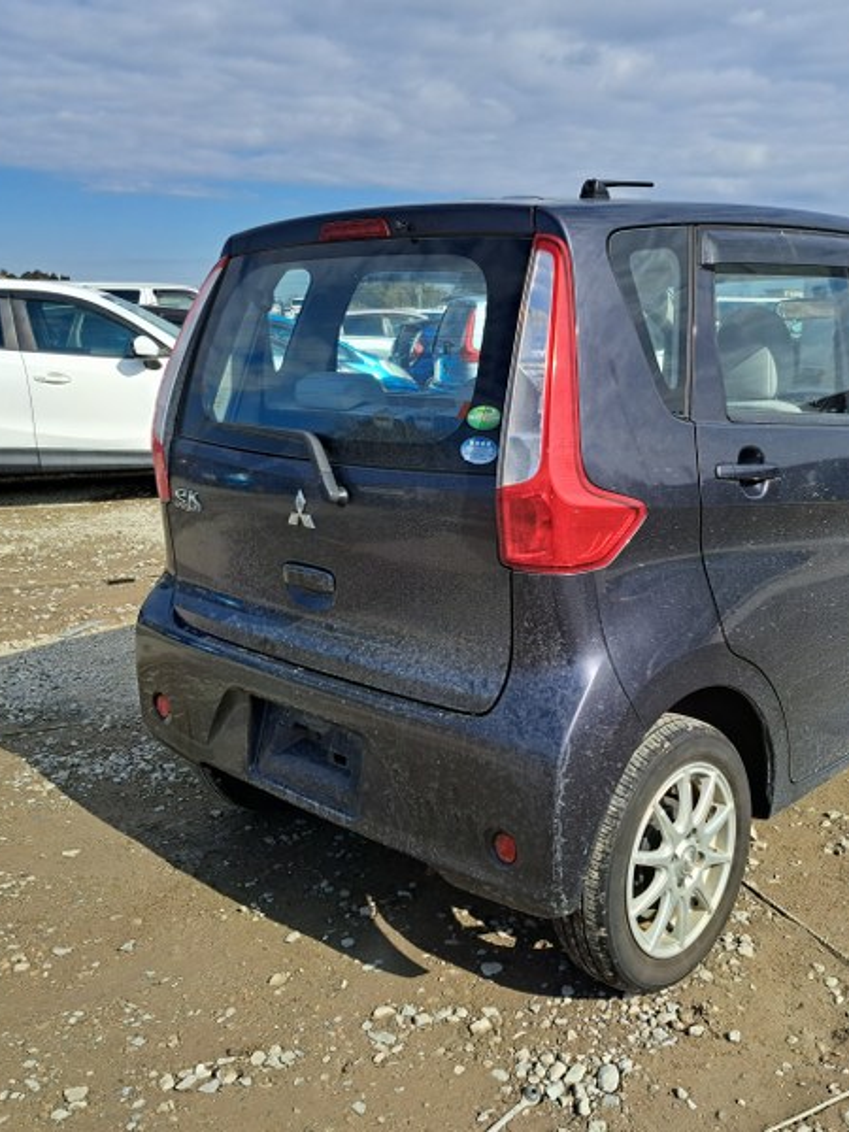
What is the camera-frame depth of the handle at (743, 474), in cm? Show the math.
Opposite edges: (714, 475), (780, 473)
Real size parallel to the image plane ≈ 12.5 cm
Apparent size = √((780 - 714)² + (475 - 473)²) = 66 px
Focal length ≈ 1050 px
Depth = focal length · real size / apparent size = 1050 · 12.5 / 66 = 198.9 cm
